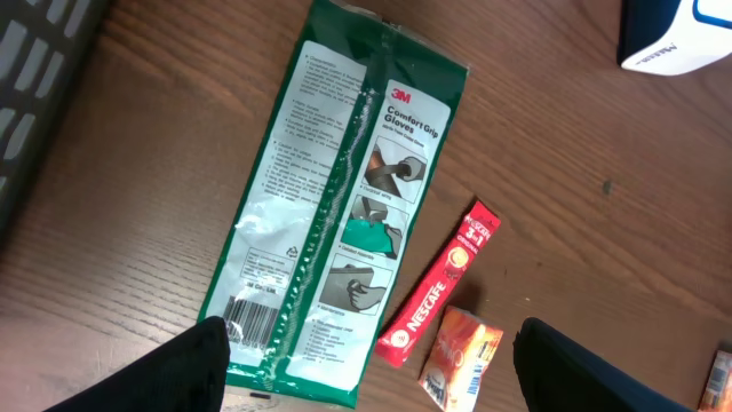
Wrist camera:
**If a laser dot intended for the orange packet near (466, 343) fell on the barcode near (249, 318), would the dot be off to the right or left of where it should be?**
left

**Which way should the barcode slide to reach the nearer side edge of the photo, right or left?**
left

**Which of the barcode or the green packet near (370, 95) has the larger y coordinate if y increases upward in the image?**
the green packet

